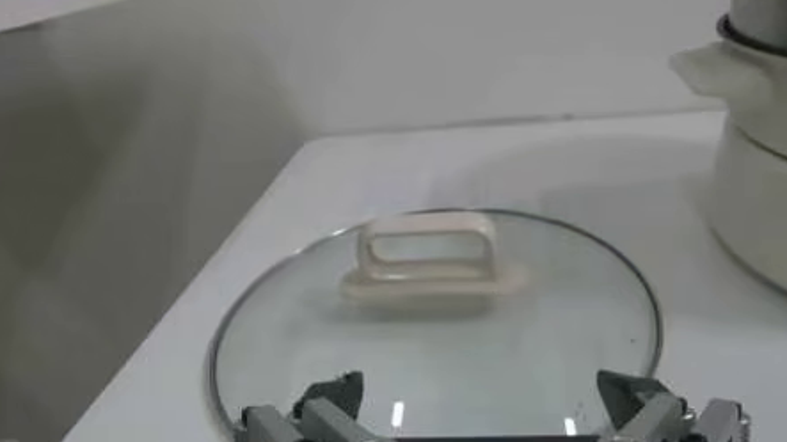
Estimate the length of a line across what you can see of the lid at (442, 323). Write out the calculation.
Real size: about 28.8 cm
Edge pixels: (222, 323), (659, 323)
Apparent size = 659 - 222 = 437 px
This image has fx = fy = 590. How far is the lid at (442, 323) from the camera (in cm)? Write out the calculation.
Depth = focal length * real size / apparent size = 590 * 28.8 / 437 = 38.9 cm
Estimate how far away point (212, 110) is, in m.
0.724
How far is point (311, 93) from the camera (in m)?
0.707
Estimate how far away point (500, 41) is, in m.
0.665
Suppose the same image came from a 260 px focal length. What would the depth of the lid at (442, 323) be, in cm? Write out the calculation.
Depth = focal length * real size / apparent size = 260 * 28.8 / 437 = 17.1 cm
